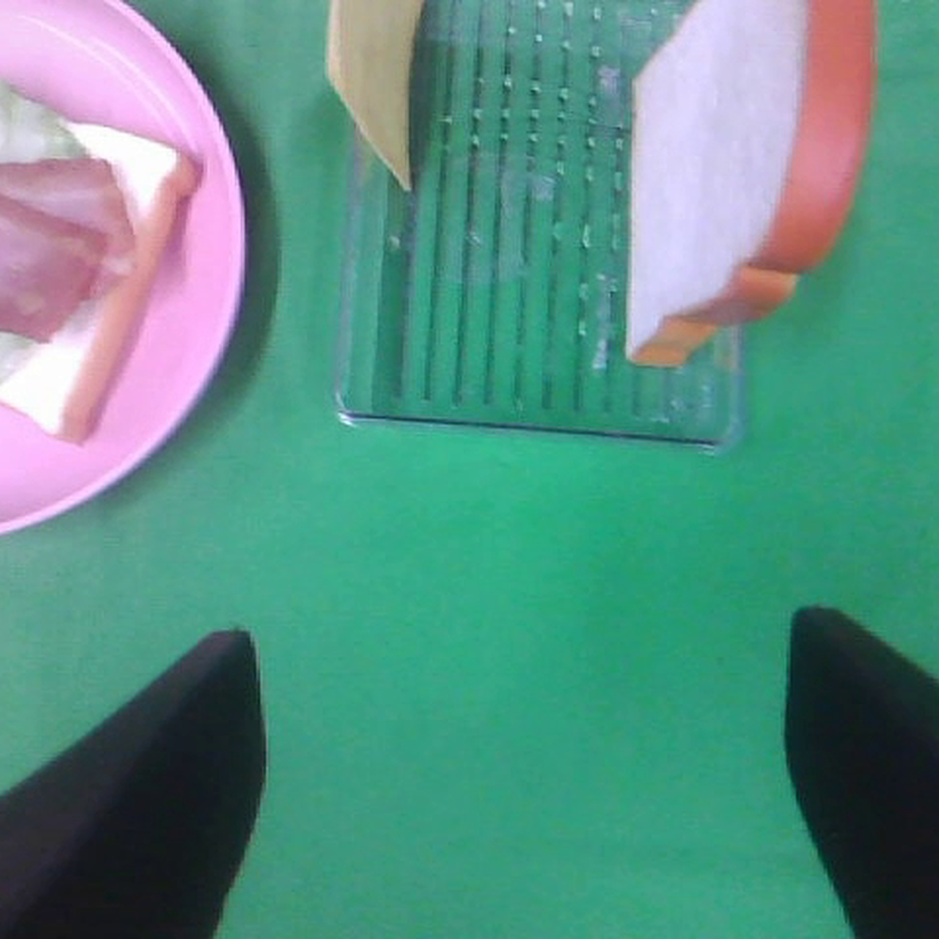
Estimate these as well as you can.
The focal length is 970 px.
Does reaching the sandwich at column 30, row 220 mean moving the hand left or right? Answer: Left.
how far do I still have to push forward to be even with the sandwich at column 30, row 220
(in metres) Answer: Approx. 0.235 m.
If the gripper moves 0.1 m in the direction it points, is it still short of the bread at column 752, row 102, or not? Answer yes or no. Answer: Yes.
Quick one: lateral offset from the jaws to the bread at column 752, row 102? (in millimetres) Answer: 67 mm right.
